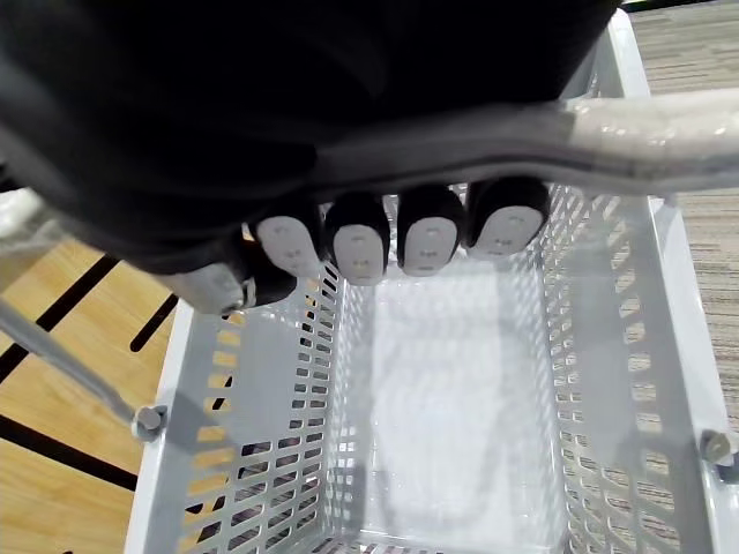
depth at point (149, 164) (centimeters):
5
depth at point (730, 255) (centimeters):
28
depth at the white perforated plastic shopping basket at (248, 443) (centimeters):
24
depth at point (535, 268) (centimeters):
34
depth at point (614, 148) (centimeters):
6
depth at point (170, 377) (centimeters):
18
